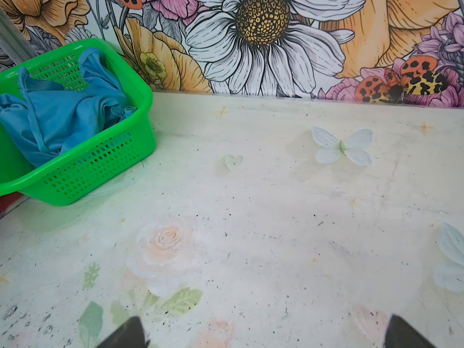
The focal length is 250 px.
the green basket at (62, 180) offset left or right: 30 cm to the left
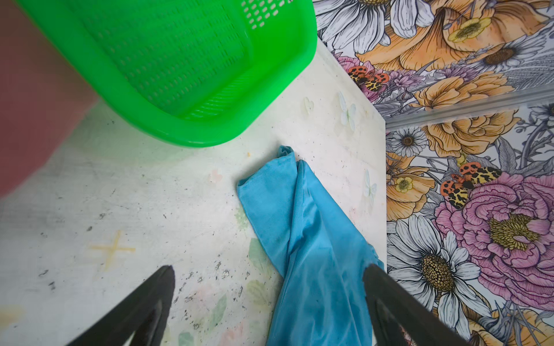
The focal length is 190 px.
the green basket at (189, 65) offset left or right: 9 cm to the left
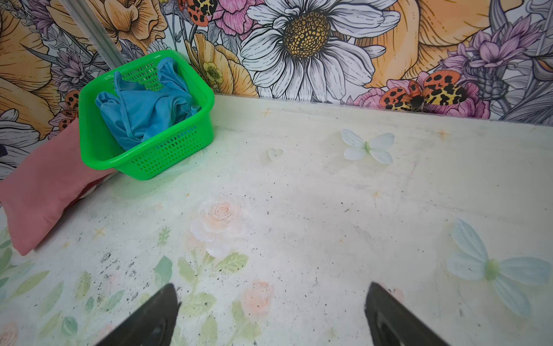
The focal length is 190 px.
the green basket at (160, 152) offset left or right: 22 cm to the left
